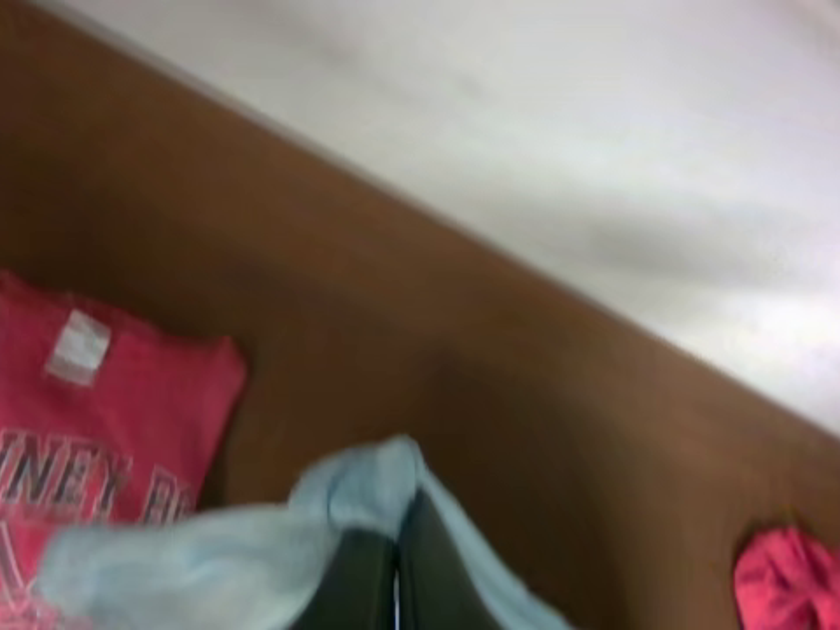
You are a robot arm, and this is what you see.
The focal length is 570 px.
Can you tell whether the small white neck tag is broader than 2 cm? (yes/no) Answer: Yes
Give me the depth of the red T-shirt. Answer: 41.2 cm or so.
